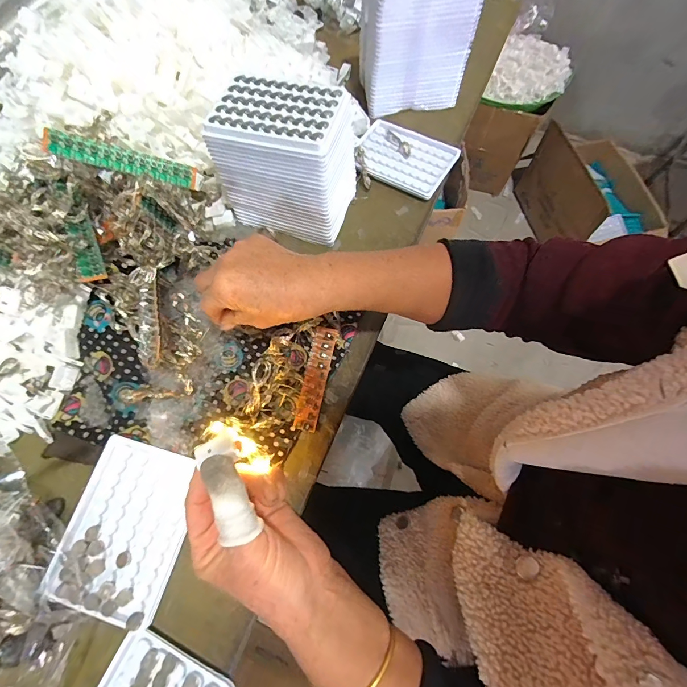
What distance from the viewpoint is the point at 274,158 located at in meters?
0.362

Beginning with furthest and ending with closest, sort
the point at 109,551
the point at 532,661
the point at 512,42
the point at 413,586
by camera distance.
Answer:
the point at 512,42, the point at 413,586, the point at 109,551, the point at 532,661

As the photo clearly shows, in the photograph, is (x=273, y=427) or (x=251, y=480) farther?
(x=273, y=427)

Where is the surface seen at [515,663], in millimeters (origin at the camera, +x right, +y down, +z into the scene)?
(108, 201, 228)

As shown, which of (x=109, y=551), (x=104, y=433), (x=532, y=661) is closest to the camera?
(x=532, y=661)

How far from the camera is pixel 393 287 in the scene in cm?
31.3

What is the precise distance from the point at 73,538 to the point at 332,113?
1.453ft

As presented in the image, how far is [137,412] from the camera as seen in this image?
0.353 m

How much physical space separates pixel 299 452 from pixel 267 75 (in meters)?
0.449

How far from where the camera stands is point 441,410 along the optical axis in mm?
506

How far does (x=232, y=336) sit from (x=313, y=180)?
183 mm

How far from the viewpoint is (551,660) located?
0.714ft

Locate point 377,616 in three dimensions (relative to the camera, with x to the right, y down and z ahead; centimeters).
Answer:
(2.5, 19.6, 26.2)

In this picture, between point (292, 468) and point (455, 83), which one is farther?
point (455, 83)

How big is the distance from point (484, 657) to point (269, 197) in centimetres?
44.1

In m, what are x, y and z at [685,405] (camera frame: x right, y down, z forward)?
(0.168, 0.031, 0.179)

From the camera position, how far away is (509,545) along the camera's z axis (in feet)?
0.908

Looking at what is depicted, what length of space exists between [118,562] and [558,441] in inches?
13.75

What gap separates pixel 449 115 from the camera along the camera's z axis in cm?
54.2

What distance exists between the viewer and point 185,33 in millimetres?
449

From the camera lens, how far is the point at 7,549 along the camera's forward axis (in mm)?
287

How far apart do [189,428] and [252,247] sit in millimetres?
186

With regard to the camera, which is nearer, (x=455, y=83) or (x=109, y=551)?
(x=109, y=551)
